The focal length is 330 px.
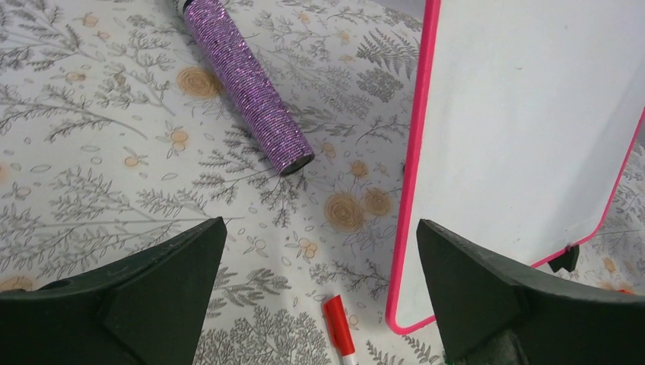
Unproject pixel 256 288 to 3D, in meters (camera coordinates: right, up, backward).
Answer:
(-0.050, -0.075, -0.240)

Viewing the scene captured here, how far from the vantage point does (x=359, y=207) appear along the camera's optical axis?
0.312 meters

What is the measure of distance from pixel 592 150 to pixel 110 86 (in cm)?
44.7

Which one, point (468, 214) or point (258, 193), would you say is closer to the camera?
point (468, 214)

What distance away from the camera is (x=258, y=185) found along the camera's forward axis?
11.03 inches

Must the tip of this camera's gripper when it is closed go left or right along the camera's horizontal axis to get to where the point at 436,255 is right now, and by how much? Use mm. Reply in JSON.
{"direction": "right", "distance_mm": 46}

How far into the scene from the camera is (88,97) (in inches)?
10.15

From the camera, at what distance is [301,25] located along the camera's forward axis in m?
0.412

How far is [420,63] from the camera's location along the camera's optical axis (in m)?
0.170

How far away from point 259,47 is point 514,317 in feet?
1.184

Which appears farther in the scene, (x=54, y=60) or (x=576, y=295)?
(x=54, y=60)

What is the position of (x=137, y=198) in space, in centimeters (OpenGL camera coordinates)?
(-13.6, -0.9, -23.6)

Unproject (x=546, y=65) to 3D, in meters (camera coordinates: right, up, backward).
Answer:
(0.156, 0.084, -0.227)

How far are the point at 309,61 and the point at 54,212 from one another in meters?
0.287

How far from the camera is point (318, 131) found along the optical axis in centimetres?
33.7

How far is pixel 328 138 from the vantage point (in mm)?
338

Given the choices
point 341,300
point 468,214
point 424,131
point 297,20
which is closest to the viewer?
point 424,131

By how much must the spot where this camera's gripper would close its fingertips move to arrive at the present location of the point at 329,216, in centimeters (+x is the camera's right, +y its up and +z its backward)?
(0.7, -0.8, -14.5)

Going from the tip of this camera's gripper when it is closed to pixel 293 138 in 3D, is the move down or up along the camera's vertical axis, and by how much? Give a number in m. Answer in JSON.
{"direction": "up", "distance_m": 0.059}

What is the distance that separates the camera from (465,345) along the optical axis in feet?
0.326

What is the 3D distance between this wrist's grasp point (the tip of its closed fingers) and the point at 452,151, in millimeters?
107

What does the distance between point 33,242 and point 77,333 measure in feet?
0.630

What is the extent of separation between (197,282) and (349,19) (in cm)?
44.7

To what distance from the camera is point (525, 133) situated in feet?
0.795

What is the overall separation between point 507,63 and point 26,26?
368 millimetres

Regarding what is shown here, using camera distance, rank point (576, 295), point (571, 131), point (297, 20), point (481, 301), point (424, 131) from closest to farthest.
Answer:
1. point (576, 295)
2. point (481, 301)
3. point (424, 131)
4. point (571, 131)
5. point (297, 20)
